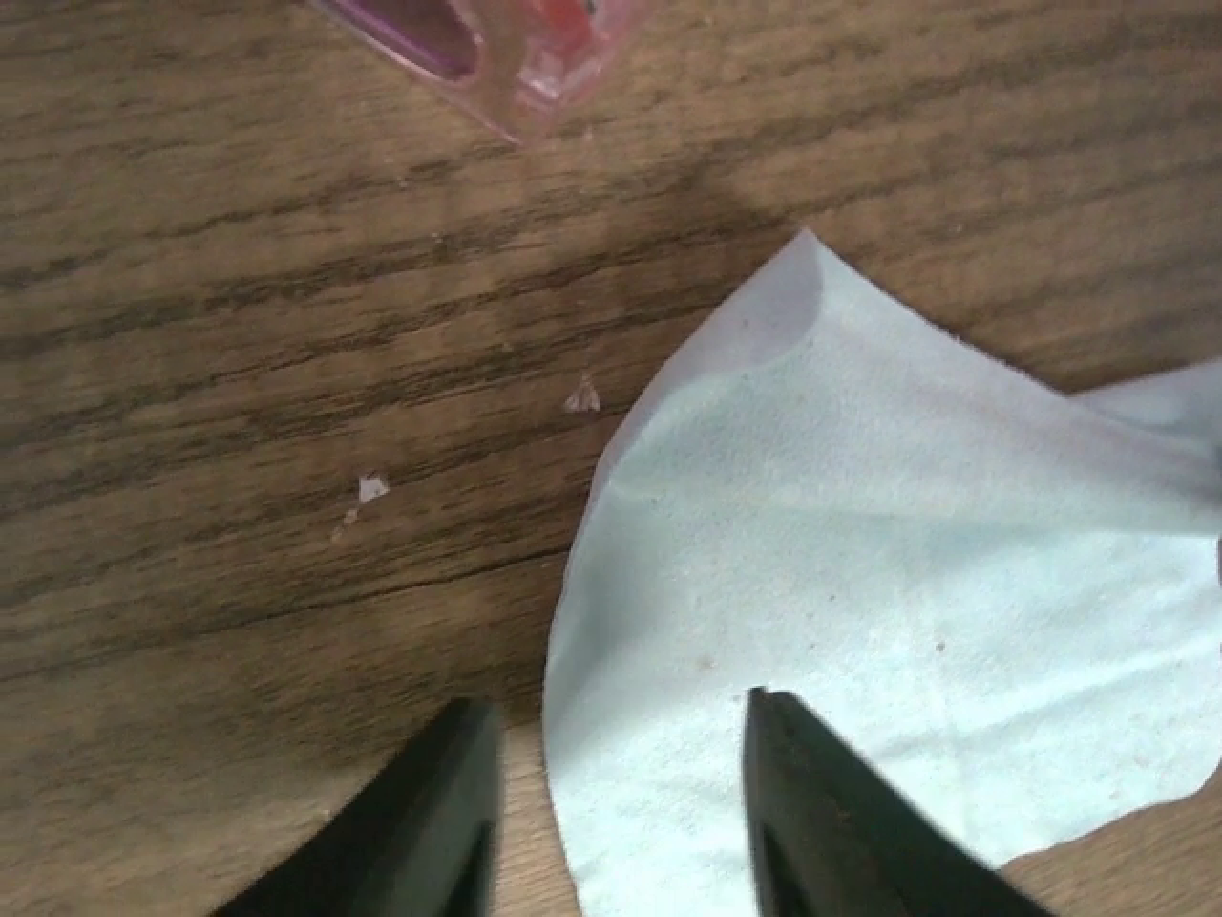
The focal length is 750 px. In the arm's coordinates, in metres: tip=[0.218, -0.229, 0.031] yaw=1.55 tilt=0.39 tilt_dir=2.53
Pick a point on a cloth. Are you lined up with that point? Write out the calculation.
Cloth: pixel (936, 635)
Spot straight below the gripper: (589, 667)
Gap right in the picture ~ 0.063 m
Gap up in the picture ~ 0.000 m
Picture right, in the arm's axes = (cos(yaw), sin(yaw)) = (cos(1.55), sin(1.55)) = (0.021, 1.000)
Picture up, in the arm's axes = (-sin(yaw), cos(yaw)) = (-1.000, 0.021)
Move = gap right * picture right + gap up * picture up = 0.063 * (0.021, 1.000) + 0.000 * (-1.000, 0.021) = (0.001, 0.063) m
Goal = tip + move = (0.218, -0.229) + (0.001, 0.063) = (0.219, -0.166) m
Distance to move = sqrt(0.001**2 + 0.063**2) = 0.063 m
Lined up (within 0.02 m)? 0.063 >= 0.02, so no
